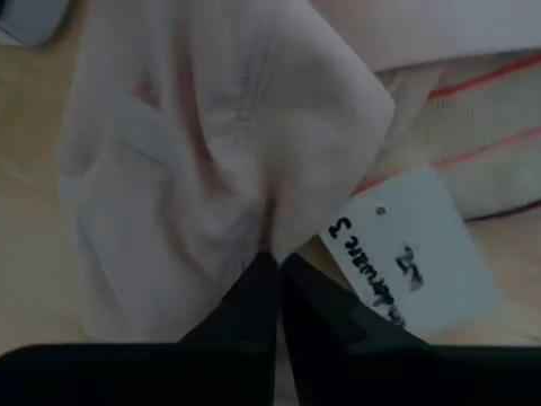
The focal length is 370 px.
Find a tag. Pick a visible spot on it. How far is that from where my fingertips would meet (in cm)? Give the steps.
Where the fingertips would meet: pixel (278, 267), depth ≈ 10.9 cm
Tag: pixel (396, 238), depth ≈ 10.7 cm
Ahead = object depth − fingertip depth = 10.7 − 10.9 = -0.2 cm
Right of the fingertips ≈ 3.4 cm
Down from the fingertips ≈ -0.9 cm
Distance = √(ahead² + right² + down²) = √((-0.2)² + 3.4² + (-0.9)²) = 3.5 cm
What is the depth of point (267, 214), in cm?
10.9
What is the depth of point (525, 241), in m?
0.115
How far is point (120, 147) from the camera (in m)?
0.112
